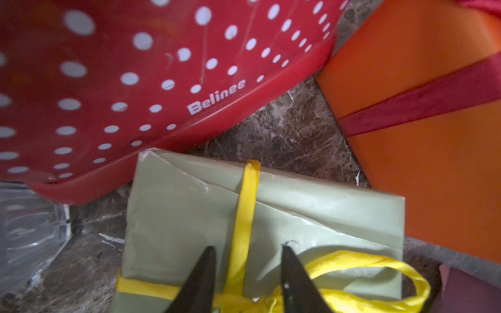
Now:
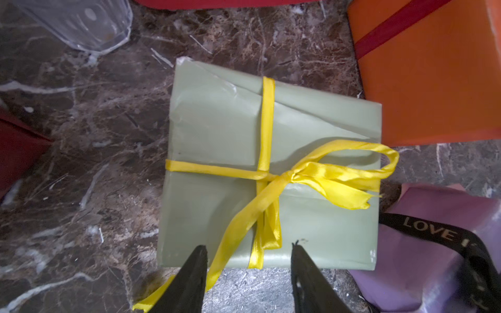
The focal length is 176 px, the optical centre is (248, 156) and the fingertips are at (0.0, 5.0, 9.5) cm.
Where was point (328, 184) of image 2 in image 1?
out of view
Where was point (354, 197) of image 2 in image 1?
out of view
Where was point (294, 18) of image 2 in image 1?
[256, 118]
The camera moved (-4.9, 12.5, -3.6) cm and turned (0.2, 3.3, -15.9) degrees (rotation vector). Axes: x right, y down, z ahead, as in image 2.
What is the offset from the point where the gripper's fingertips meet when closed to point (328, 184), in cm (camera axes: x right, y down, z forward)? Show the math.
Match in image 1: out of view, so can't triangulate
Depth by eye ≈ 12.5 cm
Right of the camera = (x − centre x) × depth / focal length = (328 − 248) × 12.5 / 176 = 5.7 cm
Down from the camera = (y − centre y) × depth / focal length = (184 − 156) × 12.5 / 176 = 2.0 cm
Offset = (right, down, depth) − fingertips = (5.7, 2.0, 12.5) − (0.0, 5.0, 9.5) = (5.7, -3.0, 3.0) cm
Would the fingertips close on that exact spot? no
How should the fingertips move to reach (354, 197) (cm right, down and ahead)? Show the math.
Match in image 1: out of view, so can't triangulate
Depth by eye ≈ 13.1 cm
Right of the camera ≈ 7.9 cm
Down from the camera ≈ 2.9 cm
Offset = (right, down, depth) − fingertips = (7.9, 2.9, 13.1) − (0.0, 5.0, 9.5) = (7.9, -2.1, 3.6) cm
Would the fingertips close on that exact spot? no
